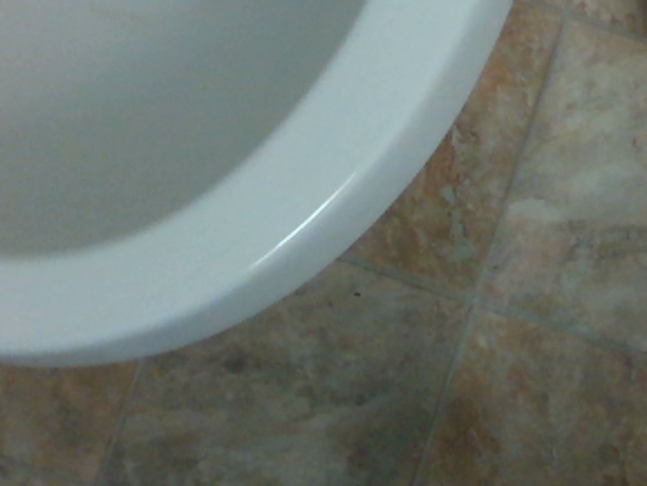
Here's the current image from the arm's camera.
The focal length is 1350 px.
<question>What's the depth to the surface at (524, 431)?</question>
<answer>approximately 90.3 centimeters</answer>
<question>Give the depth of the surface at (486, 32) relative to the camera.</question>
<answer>approximately 54.3 centimeters</answer>
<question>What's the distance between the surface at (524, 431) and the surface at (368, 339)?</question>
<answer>approximately 12.0 centimeters</answer>
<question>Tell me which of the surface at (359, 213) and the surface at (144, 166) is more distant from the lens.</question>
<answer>the surface at (144, 166)</answer>
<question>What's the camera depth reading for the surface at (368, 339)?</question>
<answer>approximately 91.0 centimeters</answer>
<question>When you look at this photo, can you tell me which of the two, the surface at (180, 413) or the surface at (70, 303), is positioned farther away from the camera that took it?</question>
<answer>the surface at (180, 413)</answer>
